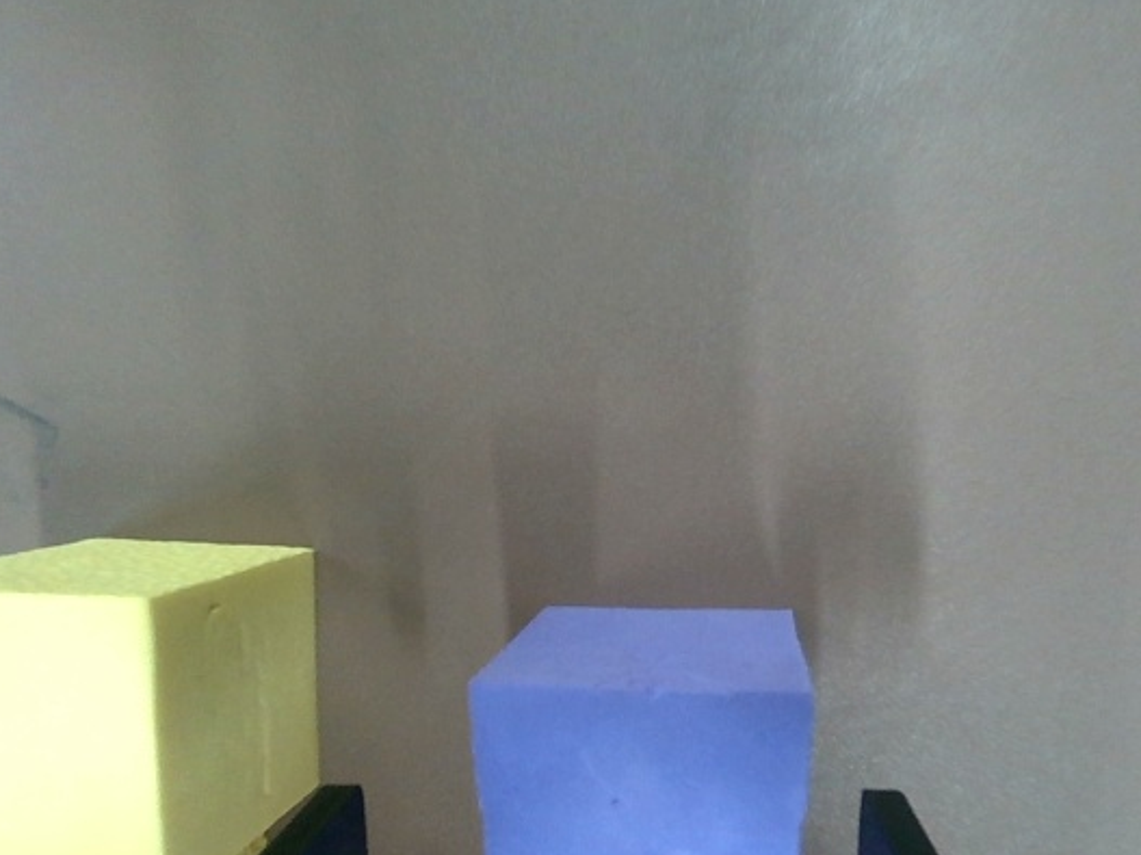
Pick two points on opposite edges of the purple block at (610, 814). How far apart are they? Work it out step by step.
Real size ≈ 5.4 cm
Opposite edges: (480, 811), (803, 819)
Size in pixels = sqrt((803 - 480)^2 + (819 - 811)^2) = 323 px
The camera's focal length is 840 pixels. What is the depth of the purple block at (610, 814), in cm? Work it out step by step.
Distance from the camera = focal length * real size / size in pixels = 840 * 5.4 / 323 = 14.0 cm
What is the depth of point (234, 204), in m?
0.201
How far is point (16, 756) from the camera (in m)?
0.156
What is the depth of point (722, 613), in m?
0.195
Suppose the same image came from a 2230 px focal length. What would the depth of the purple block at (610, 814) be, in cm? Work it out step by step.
Distance from the camera = focal length * real size / size in pixels = 2230 * 5.4 / 323 = 37.3 cm
